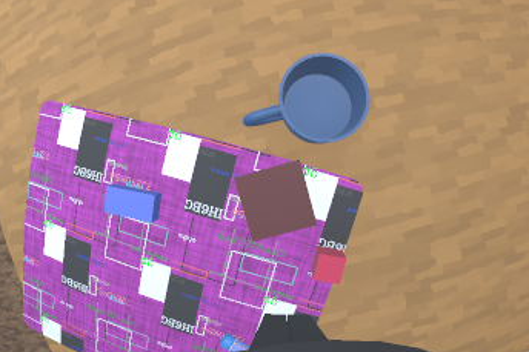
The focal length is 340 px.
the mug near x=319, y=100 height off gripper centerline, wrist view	94 millimetres up
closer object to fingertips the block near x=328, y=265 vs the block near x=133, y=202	the block near x=328, y=265
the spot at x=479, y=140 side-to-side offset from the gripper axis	239 millimetres to the right
